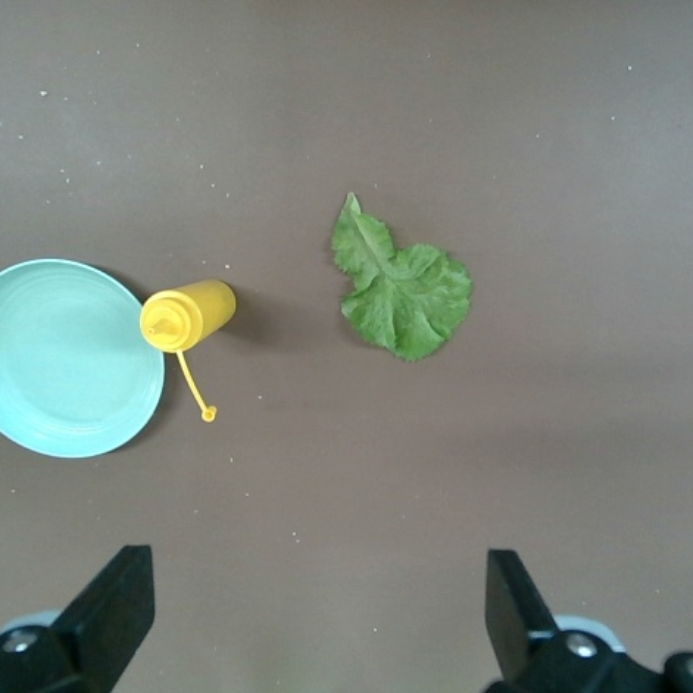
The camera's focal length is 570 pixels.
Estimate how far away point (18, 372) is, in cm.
56.9
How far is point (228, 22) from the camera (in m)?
0.512
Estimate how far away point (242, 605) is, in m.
0.640
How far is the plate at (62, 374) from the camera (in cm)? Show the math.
Physical size ≈ 19.7 cm
Edges: (16, 266), (101, 452)
Size in the image = √((101 - 16)² + (452 - 266)²) = 205 px
Depth = focal length · physical size / size in the image = 570 · 19.7 / 205 = 54.8 cm
